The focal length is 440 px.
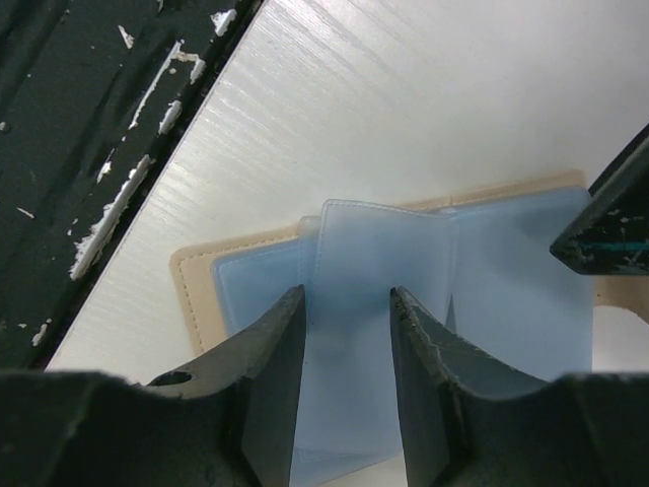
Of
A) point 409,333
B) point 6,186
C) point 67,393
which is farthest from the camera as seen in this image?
point 6,186

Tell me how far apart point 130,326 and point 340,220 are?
0.081 meters

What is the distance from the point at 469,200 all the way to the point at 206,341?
11.0cm

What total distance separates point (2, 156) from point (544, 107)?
0.182 meters

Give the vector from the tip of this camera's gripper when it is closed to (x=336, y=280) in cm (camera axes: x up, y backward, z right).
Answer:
(0.4, -0.7, -0.3)

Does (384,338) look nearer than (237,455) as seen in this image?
No

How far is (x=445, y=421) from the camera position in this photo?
6.0cm

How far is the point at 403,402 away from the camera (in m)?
0.108

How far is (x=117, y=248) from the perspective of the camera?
0.489ft

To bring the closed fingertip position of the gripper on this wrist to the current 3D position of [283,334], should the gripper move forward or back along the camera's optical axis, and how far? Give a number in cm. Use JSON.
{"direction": "back", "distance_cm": 4.8}

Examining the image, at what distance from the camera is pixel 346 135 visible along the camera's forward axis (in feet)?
0.498

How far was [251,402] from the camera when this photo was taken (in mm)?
69

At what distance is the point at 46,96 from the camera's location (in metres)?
0.135

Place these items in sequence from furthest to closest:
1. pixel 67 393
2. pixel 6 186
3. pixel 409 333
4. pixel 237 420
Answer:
pixel 6 186 → pixel 409 333 → pixel 237 420 → pixel 67 393

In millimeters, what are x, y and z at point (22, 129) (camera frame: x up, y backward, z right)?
(34, -136, -90)

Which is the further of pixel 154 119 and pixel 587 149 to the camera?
pixel 587 149

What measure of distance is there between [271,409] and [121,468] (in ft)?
0.159

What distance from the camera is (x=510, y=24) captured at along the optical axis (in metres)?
0.151

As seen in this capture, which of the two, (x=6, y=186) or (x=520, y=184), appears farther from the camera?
(x=520, y=184)

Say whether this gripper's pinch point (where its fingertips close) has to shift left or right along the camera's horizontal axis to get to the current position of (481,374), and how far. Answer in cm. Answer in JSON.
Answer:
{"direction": "right", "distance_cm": 1.9}

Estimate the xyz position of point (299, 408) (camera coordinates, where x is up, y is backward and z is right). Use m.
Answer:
(-0.061, -0.164, -0.009)

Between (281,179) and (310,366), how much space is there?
0.225 ft

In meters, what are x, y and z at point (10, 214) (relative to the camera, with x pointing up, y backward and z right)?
(0.009, -0.140, -0.096)

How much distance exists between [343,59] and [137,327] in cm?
11.5

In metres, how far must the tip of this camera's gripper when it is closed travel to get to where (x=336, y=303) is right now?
0.011

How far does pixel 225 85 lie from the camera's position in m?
0.143

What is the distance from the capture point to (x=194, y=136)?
145 millimetres
